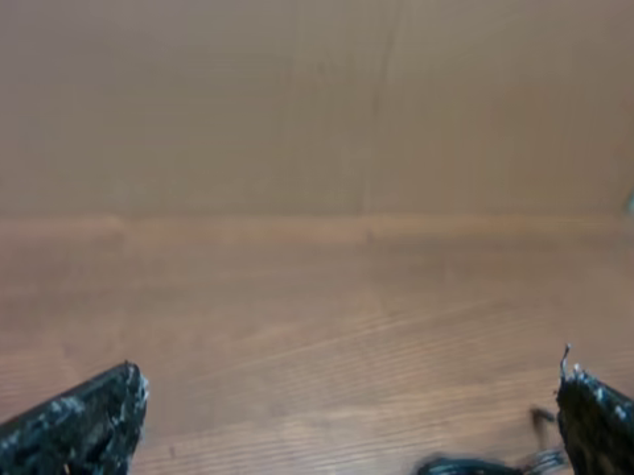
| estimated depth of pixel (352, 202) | 0.742 metres |
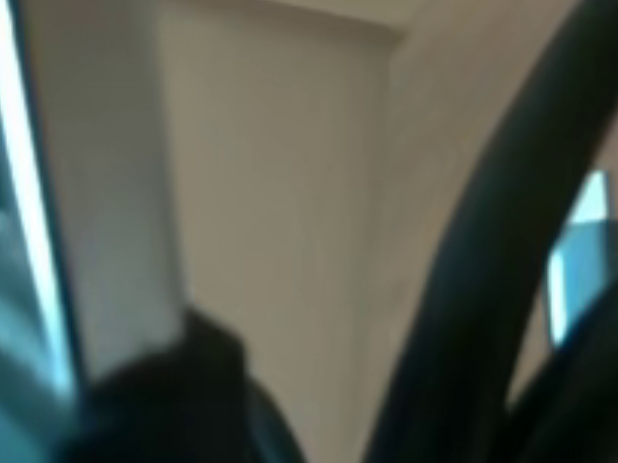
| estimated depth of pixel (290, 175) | 1.003 metres |
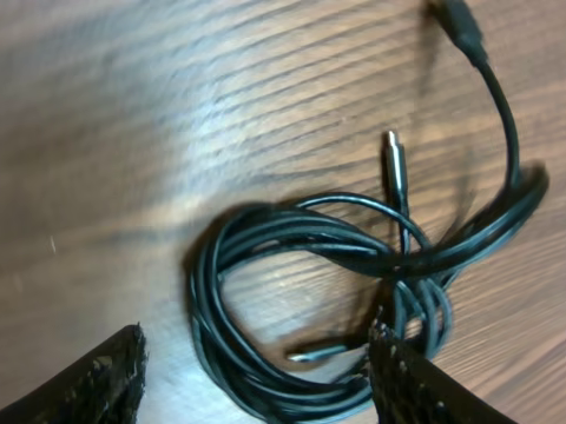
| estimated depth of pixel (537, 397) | 0.268 metres |
